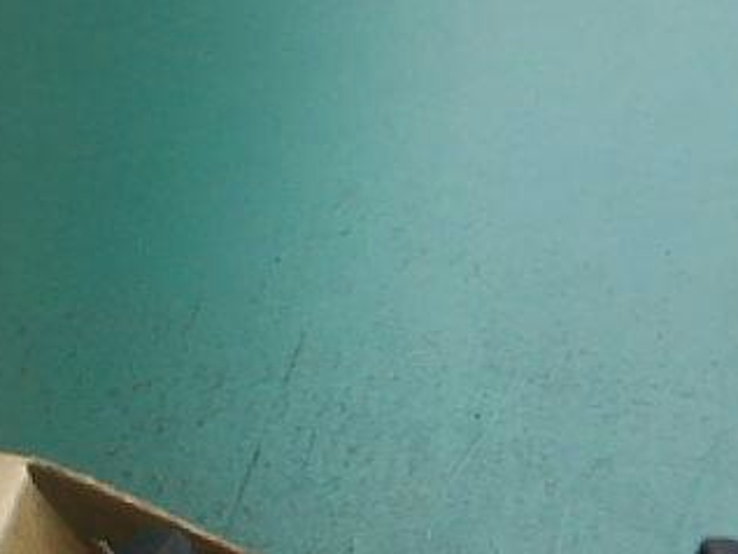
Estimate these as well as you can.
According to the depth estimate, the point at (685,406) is 18.1 inches from the camera.
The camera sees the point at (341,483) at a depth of 17.6 inches.
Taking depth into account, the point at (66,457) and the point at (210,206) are 5.1 inches apart.
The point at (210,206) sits 20.3 inches from the camera.
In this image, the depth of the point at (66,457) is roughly 17.9 inches.
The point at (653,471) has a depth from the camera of 17.6 inches.
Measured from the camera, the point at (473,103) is 21.5 inches away.
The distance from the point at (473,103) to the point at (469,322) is 4.7 inches.
